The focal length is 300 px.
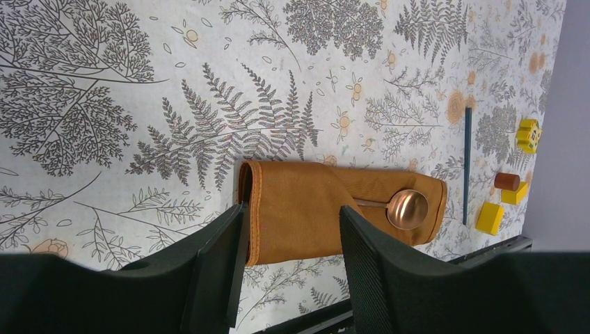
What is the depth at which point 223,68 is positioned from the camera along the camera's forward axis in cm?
21.6

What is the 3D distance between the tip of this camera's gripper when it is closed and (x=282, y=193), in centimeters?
8.9

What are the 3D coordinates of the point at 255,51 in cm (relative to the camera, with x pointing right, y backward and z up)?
(-3.1, -22.8, 9.1)

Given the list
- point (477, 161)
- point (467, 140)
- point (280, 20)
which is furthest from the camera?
point (477, 161)

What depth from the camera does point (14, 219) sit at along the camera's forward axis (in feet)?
0.531

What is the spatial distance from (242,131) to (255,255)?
0.096 meters

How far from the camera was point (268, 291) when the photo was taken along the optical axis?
0.272 meters

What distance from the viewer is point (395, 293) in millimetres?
63

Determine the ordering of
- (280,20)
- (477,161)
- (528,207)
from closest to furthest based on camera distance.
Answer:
(280,20) → (477,161) → (528,207)

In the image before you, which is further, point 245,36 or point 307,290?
point 307,290

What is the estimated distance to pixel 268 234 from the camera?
0.234 metres

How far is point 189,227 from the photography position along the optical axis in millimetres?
220

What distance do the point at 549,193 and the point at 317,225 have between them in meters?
0.688

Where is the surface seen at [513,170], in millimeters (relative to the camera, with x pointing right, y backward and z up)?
(419, -572, 0)

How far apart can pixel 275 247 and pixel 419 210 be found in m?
0.193

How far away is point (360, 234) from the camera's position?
10.0 centimetres

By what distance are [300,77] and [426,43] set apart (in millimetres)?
191

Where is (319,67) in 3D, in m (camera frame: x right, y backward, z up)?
(0.021, -0.265, 0.092)

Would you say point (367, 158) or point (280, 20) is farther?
point (367, 158)

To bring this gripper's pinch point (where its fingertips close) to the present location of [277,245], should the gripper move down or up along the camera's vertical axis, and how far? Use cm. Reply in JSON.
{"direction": "down", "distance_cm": 4.2}

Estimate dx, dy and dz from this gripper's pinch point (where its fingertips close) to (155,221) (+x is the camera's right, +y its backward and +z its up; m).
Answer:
(-0.095, -0.056, -0.017)

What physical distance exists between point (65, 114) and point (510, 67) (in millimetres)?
605

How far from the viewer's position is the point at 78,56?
0.167 m

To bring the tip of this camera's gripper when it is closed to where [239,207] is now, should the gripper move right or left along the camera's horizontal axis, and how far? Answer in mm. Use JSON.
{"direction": "left", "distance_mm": 24}

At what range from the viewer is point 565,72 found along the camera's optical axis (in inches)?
24.82

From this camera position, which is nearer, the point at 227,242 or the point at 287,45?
the point at 227,242

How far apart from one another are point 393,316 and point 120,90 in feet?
0.627
